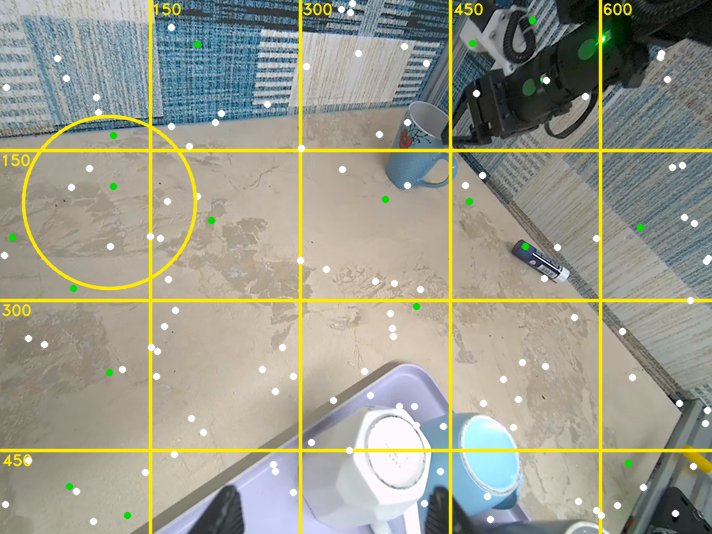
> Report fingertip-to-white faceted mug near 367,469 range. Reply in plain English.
Approximately 153 mm.
